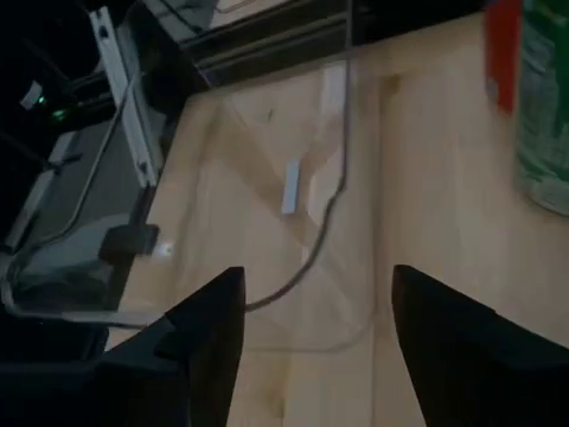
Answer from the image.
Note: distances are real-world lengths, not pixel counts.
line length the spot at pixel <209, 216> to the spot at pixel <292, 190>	2.7 inches
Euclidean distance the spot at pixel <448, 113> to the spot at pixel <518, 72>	3.6 inches
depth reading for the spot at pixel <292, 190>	10.7 inches
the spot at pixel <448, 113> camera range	9.7 inches
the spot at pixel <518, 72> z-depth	6.1 inches
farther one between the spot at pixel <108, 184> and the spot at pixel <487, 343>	the spot at pixel <108, 184>
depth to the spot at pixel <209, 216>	11.6 inches
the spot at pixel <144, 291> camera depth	11.3 inches
